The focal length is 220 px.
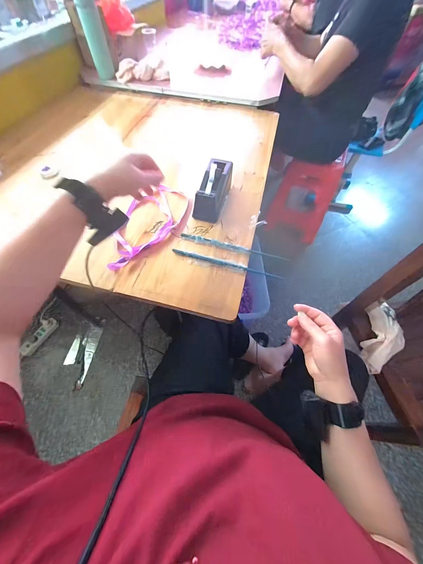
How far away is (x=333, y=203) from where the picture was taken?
4.842ft

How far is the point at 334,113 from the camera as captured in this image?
966 millimetres

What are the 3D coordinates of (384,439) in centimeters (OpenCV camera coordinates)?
(72.5, 66.1, 91.5)

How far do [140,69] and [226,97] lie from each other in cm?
34.5

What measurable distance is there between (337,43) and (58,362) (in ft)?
5.303

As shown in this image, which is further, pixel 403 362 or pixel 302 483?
pixel 403 362

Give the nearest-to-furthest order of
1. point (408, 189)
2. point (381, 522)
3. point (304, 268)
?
point (381, 522)
point (304, 268)
point (408, 189)

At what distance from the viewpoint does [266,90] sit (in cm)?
90.8

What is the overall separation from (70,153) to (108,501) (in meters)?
0.830

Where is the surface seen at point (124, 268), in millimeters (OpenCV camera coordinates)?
(-172, -26, 433)

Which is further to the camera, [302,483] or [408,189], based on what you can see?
[408,189]

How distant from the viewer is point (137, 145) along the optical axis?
0.728 m

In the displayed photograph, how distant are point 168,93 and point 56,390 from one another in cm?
132.0

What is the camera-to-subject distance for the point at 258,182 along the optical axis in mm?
596

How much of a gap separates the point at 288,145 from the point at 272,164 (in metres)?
0.110

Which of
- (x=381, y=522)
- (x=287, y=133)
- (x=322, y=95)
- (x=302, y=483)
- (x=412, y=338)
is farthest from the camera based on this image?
(x=287, y=133)

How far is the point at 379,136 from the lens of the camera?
138.3cm

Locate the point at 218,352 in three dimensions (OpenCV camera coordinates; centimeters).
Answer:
(2.0, 19.8, 61.7)

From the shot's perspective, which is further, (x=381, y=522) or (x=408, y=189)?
(x=408, y=189)

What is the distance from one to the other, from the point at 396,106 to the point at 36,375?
232.1 cm

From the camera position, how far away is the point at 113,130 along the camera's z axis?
0.761 m

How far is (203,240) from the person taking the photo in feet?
1.548

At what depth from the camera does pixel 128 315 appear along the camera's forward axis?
1146 millimetres
